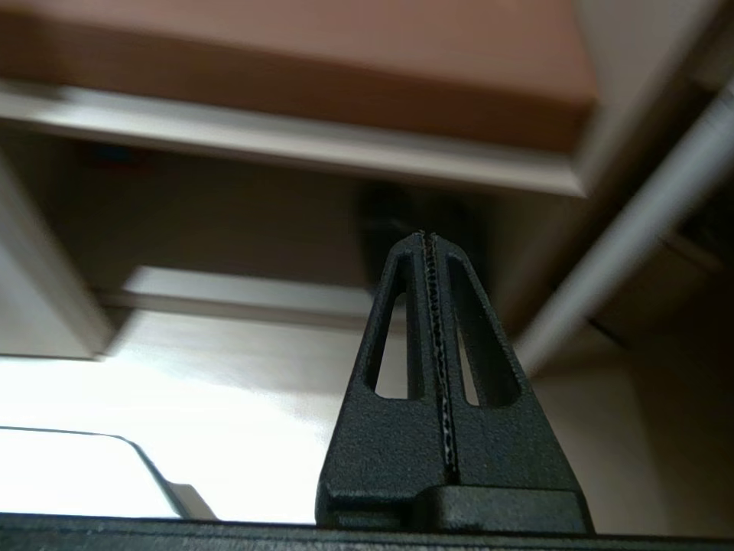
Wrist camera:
Can you tell how far the point at 388,61 is from the camera?
[A] 25.5 centimetres [B] 6.2 centimetres [C] 12.6 centimetres [D] 51.6 centimetres
=> D
Can you measure the low shelf located at 267,138 to the point at 388,61?
[A] 3.6 centimetres [B] 32.4 centimetres [C] 7.5 centimetres [D] 15.5 centimetres
=> D
Tell me how far it is between the point at 107,497 and the point at 138,478.
[A] 3.2 centimetres [B] 5.6 centimetres
=> A
how far the point at 668,367 from the point at 22,239
[A] 107.1 centimetres [B] 338.5 centimetres [C] 190.4 centimetres
=> A
the point at 22,239 further from lens than the point at 668,367
[A] No [B] Yes
=> A
Find the distance between the low shelf located at 267,138 and the camera.
[A] 116.6 centimetres [B] 55.6 centimetres
=> B
Depth to the point at 107,497, please.
[A] 18.4 centimetres [B] 30.5 centimetres [C] 50.6 centimetres [D] 83.9 centimetres
=> C
